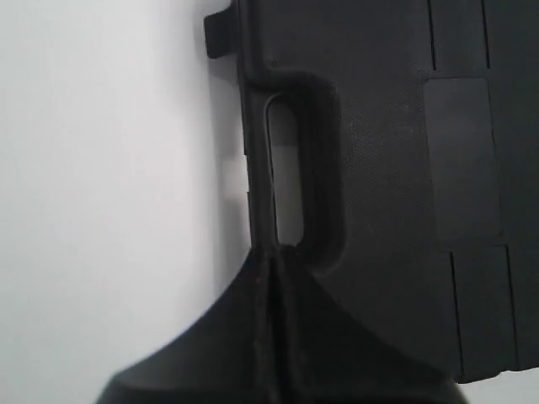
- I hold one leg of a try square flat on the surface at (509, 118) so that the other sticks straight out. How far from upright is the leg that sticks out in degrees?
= 0
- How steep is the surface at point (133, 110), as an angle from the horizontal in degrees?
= 0
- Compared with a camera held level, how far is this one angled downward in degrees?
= 77
